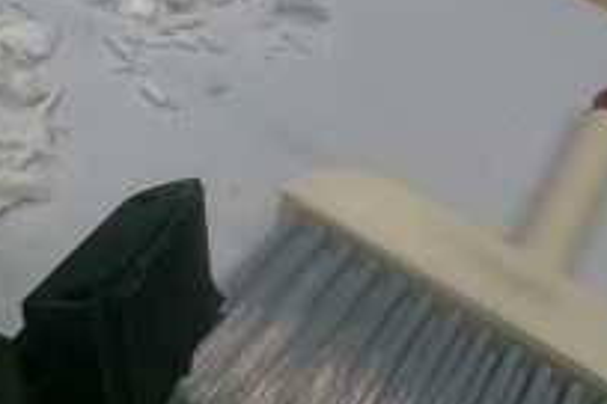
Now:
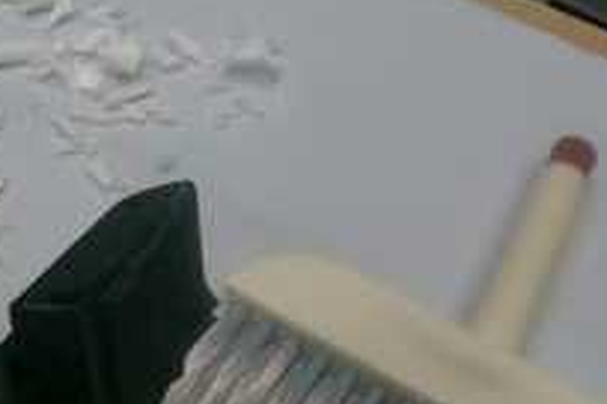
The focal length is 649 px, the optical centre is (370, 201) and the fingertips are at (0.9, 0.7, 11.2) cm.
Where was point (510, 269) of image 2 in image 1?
[555, 204]
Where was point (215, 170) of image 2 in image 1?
[264, 96]
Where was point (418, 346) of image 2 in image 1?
[469, 258]
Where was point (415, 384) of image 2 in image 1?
[467, 292]
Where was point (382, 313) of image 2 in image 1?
[432, 226]
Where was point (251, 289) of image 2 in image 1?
[306, 195]
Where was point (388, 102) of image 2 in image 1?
[431, 48]
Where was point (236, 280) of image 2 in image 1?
[292, 187]
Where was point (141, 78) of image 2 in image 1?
[191, 9]
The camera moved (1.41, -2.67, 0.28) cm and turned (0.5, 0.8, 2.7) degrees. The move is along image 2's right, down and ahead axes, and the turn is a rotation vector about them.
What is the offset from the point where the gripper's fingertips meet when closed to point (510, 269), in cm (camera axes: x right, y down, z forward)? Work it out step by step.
Same point in image 1: (555, 204)
Lens distortion: small
With the camera's turn undone = (555, 204) rotated by (-0.5, -0.8, -2.7) degrees = (545, 201)
Parallax in y = 201 - 269 = -68 px
Pixels from centre = 201 - 201 = 0 px
Depth = (focal length × move down - pixels from centre × move ahead) / parallax = (649 × (-2.67) - 0 × 0.28) / (-68) = (-1732.83 - 0) / (-68) = -1732.83 / (-68) = 25.5 cm
Right of the camera = (x - centre x) × depth / focal length = (510 - 370) × 25.5 / 649 = 5.5 cm
Down from the camera = (y - centre y) × depth / focal length = (269 - 201) × 25.5 / 649 = 2.7 cm
From the fingertips = (right, down, depth) - fingertips = (5.5, 2.7, 25.5) - (0.9, 0.7, 11.2) = (4.6, 2.0, 14.3) cm
Between the fingers? no
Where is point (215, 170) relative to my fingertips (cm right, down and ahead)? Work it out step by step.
Same point in image 1: (264, 96)
Lens distortion: small
With the camera's turn undone = (264, 96) rotated by (-0.5, -0.8, -2.7) degrees = (250, 107)
Parallax in y = 107 - 170 = -63 px
Pixels from centre = 107 - 201 = -94 px
Depth = (focal length × move down - pixels from centre × move ahead) / parallax = (649 × (-2.67) - (-94) × 0.28) / (-63) = (-1732.83 - (-26.32)) / (-63) = -1706.51 / (-63) = 27.1 cm
Right of the camera = (x - centre x) × depth / focal length = (215 - 370) × 27.1 / 649 = -6.5 cm
Down from the camera = (y - centre y) × depth / focal length = (170 - 201) × 27.1 / 649 = -1.3 cm
From the fingertips = (right, down, depth) - fingertips = (-6.5, -1.3, 27.1) - (0.9, 0.7, 11.2) = (-7.4, -2.0, 15.9) cm
Between the fingers? no
